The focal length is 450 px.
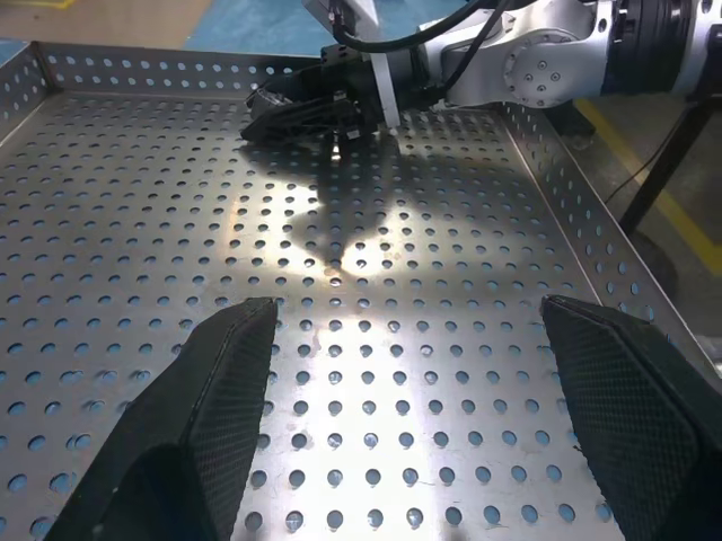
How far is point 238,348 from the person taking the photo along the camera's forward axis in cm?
7.8

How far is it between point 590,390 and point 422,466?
0.114 m

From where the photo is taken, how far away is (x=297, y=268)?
0.833ft

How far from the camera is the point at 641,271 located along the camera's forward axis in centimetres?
22.6

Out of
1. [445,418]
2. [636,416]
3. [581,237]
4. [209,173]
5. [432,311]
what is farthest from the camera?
[209,173]

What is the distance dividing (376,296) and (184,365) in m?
0.174

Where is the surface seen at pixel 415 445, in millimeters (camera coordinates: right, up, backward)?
(23, -72, -185)

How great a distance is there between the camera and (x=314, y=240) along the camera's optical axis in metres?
0.270

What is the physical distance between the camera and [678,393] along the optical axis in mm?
63

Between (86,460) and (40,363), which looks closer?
(86,460)

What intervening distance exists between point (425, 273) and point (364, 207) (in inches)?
2.67

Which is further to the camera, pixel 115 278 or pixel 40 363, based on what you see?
pixel 115 278

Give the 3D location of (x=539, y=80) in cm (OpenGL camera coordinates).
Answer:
(11.9, 13.0, -29.2)

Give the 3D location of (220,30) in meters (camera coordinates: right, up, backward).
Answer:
(-0.166, 0.287, -0.515)

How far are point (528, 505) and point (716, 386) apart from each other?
9.0 cm

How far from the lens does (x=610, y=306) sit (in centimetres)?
24.1

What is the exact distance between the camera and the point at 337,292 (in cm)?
24.3

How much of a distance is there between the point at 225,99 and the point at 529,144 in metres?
0.263

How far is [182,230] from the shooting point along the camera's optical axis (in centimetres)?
27.0

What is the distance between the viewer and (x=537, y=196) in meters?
0.317

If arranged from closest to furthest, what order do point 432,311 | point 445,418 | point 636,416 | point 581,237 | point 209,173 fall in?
point 636,416 < point 445,418 < point 432,311 < point 581,237 < point 209,173

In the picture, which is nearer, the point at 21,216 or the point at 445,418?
the point at 445,418
